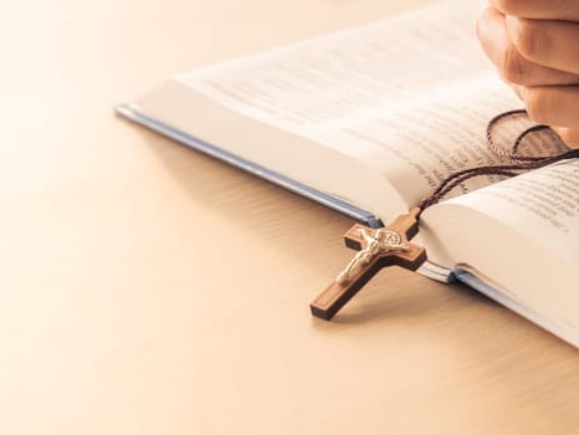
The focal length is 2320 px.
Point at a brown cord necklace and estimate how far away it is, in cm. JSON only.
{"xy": [408, 223], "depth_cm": 86.7}
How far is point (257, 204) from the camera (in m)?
0.950
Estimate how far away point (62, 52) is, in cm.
118.0
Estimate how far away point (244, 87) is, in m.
1.007
